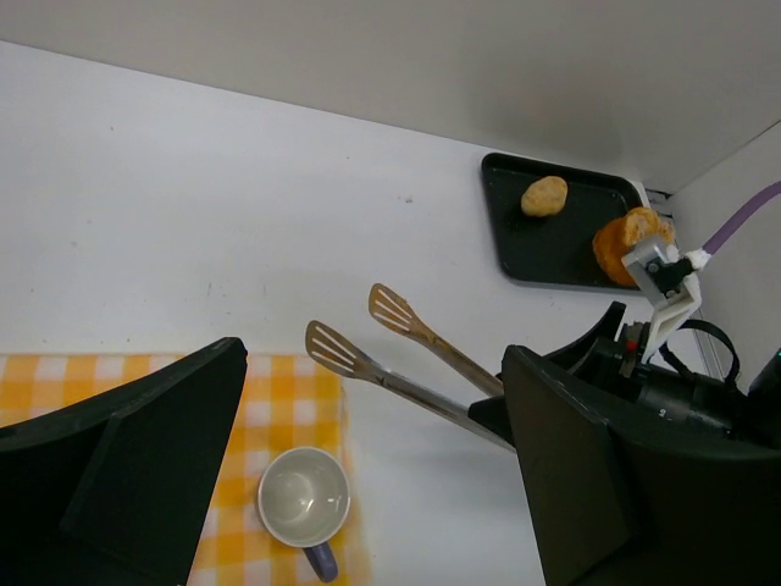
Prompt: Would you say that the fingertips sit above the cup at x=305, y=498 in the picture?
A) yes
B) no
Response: A) yes

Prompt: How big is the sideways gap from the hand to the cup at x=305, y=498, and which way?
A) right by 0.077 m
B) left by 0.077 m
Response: B) left by 0.077 m

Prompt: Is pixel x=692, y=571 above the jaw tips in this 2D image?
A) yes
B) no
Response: B) no

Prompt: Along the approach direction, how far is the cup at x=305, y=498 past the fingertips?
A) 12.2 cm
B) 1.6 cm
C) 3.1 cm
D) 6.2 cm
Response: D) 6.2 cm

